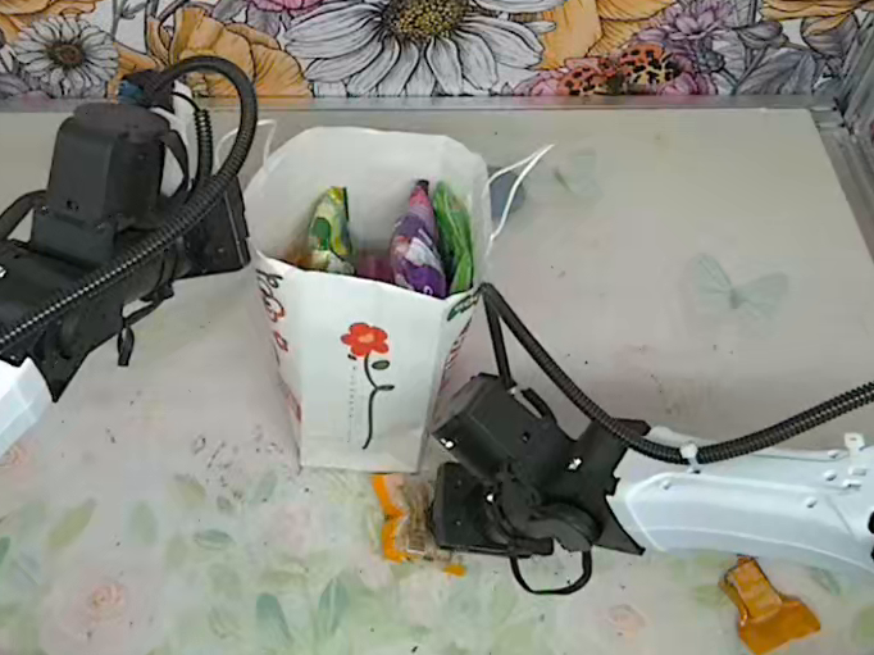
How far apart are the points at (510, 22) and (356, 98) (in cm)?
22.6
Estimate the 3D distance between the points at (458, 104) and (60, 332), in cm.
84.3
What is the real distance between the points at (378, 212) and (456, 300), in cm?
21.0
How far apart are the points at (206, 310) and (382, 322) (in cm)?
32.2
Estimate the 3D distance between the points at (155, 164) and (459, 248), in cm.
33.6
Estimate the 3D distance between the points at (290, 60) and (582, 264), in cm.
43.5
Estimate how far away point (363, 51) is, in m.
1.210
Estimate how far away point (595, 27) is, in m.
1.188
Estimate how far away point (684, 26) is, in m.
1.192
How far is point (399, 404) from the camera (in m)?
0.849
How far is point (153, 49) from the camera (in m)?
1.209
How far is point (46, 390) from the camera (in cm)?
51.2
